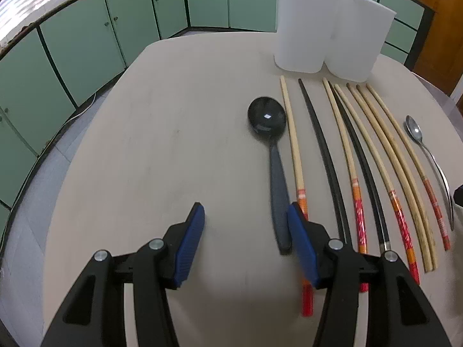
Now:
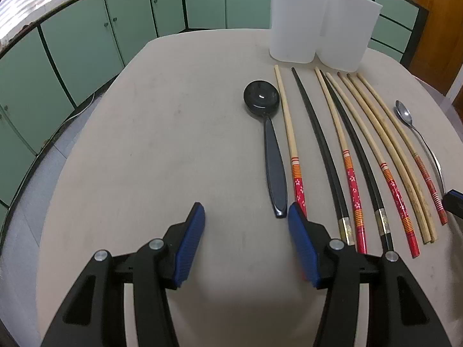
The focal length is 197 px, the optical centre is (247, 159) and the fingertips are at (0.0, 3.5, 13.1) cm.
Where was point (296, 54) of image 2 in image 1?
[303, 65]
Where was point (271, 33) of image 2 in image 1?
[277, 39]
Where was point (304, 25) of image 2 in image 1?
[312, 32]
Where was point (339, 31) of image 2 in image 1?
[350, 39]
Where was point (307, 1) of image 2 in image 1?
[317, 6]
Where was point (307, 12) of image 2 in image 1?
[317, 18]
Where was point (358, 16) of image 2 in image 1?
[370, 23]
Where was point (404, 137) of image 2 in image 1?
[414, 157]
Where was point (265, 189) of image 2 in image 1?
[269, 217]
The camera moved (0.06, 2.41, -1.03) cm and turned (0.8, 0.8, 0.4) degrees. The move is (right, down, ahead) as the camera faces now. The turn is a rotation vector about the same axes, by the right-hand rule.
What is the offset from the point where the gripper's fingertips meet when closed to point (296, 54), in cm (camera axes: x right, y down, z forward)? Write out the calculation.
In image 1: (303, 65)
Lens distortion: too large to triangulate
Estimated depth ≈ 23.5 cm
Right of the camera ≈ 6.7 cm
Down from the camera ≈ -14.3 cm
From the fingertips = (right, down, depth) − fingertips = (6.7, -14.3, 23.5) − (0.0, 3.5, 13.1) = (6.7, -17.8, 10.4) cm
Between the fingers? no
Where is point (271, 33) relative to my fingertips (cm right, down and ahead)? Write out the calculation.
In image 1: (277, 39)
Lens distortion: too large to triangulate
Estimated depth ≈ 22.7 cm
Right of the camera ≈ 3.3 cm
Down from the camera ≈ -17.3 cm
From the fingertips = (right, down, depth) − fingertips = (3.3, -17.3, 22.7) − (0.0, 3.5, 13.1) = (3.3, -20.8, 9.6) cm
Between the fingers? no
